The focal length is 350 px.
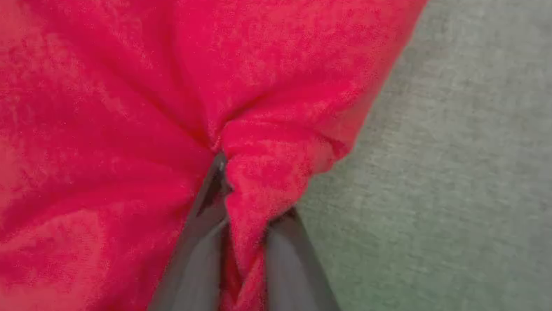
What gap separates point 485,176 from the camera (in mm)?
110

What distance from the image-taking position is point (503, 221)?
10.9cm

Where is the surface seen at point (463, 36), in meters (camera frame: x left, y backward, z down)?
(-0.060, -0.112, -0.038)

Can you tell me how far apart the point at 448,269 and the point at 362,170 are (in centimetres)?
3.7

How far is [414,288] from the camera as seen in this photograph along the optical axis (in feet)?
0.36

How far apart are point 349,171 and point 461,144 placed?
0.04 metres

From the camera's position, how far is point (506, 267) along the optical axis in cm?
10.9

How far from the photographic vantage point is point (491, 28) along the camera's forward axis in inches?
4.39

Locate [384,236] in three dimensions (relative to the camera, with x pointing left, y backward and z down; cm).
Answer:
(-3.2, -11.0, 2.4)

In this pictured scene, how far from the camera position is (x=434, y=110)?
0.11 metres

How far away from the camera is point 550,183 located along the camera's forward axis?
0.11 metres

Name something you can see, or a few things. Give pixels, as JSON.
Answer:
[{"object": "folded garment", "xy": [113, 41]}]

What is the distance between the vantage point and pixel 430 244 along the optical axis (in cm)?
10.9

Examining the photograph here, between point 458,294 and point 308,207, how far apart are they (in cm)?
5.0

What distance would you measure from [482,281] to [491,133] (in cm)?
4.4
